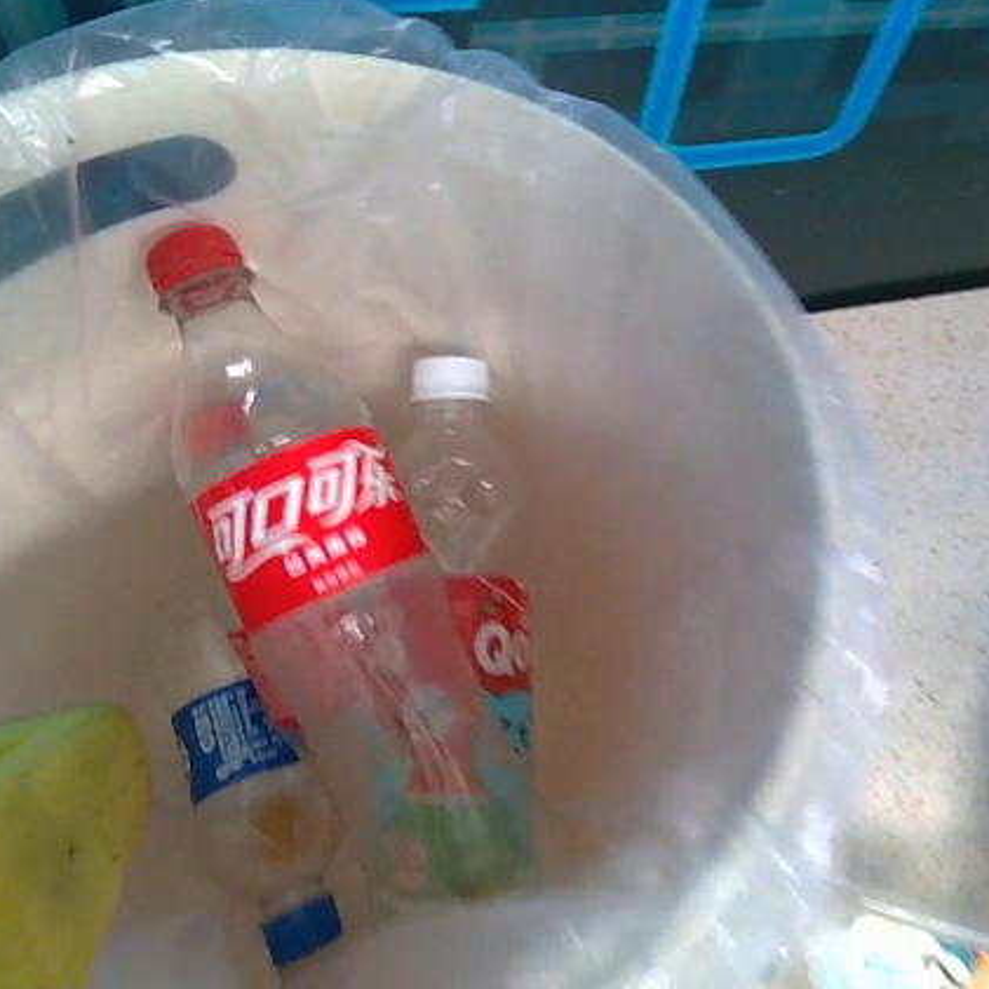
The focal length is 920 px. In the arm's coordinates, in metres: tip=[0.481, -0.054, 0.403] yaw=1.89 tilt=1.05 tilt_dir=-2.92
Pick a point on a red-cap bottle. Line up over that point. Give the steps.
Red-cap bottle: at (297, 543)
Where the gripper would land: (456, 948)
Error right in the picture ≈ -0.062 m
Error up in the picture ≈ 0.090 m
Picture right, in the arm's axes = (cos(yaw), sin(yaw)) = (cos(1.89), sin(1.89)) = (-0.314, 0.949)
Picture up, in the arm's axes = (-sin(yaw), cos(yaw)) = (-0.949, -0.314)
Move = error right × picture right + error up × picture up = -0.062 × (-0.314, 0.949) + 0.090 × (-0.949, -0.314) = (-0.066, -0.087) m
New position = tip + move = (0.481, -0.054) + (-0.066, -0.087) = (0.415, -0.141) m
Length of the move = √((-0.066)² + (-0.087)²) = 0.109 m
Lined up to begin with (within 0.02 m)? 0.109 ≥ 0.02, so no
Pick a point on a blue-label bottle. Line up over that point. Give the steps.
Blue-label bottle: at (236, 743)
Where the gripper would land: (456, 948)
Error right in the picture ≈ -0.103 m
Error up in the picture ≈ 0.072 m
Picture right, in the arm's axes = (cos(yaw), sin(yaw)) = (cos(1.89), sin(1.89)) = (-0.314, 0.949)
Picture up, in the arm's axes = (-sin(yaw), cos(yaw)) = (-0.949, -0.314)
Move = error right × picture right + error up × picture up = -0.103 × (-0.314, 0.949) + 0.072 × (-0.949, -0.314) = (-0.036, -0.120) m
New position = tip + move = (0.481, -0.054) + (-0.036, -0.120) = (0.445, -0.174) m
Length of the move = √((-0.036)² + (-0.120)²) = 0.125 m
Lined up to begin with (within 0.02 m)? 0.125 ≥ 0.02, so no
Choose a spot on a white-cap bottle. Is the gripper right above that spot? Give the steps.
White-cap bottle: at (456, 461)
Where the gripper would land: (456, 948)
Error right in the picture ≈ -0.020 m
Error up in the picture ≈ 0.154 m
Picture right, in the arm's axes = (cos(yaw), sin(yaw)) = (cos(1.89), sin(1.89)) = (-0.314, 0.949)
Picture up, in the arm's axes = (-sin(yaw), cos(yaw)) = (-0.949, -0.314)
Move = error right × picture right + error up × picture up = -0.020 × (-0.314, 0.949) + 0.154 × (-0.949, -0.314) = (-0.140, -0.067) m
New position = tip + move = (0.481, -0.054) + (-0.140, -0.067) = (0.341, -0.121) m
Length of the move = √((-0.140)² + (-0.067)²) = 0.155 m
Lined up (within 0.02 m)? 0.155 ≥ 0.02, so no
